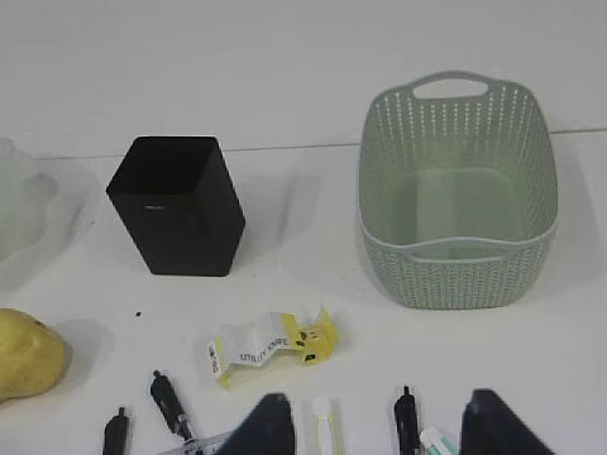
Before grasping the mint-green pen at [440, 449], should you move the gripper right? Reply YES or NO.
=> YES
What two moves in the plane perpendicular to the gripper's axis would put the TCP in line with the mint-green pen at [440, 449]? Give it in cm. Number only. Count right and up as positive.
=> 5.0, -20.7
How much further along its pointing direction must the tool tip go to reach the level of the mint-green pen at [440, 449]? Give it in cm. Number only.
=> 23.6
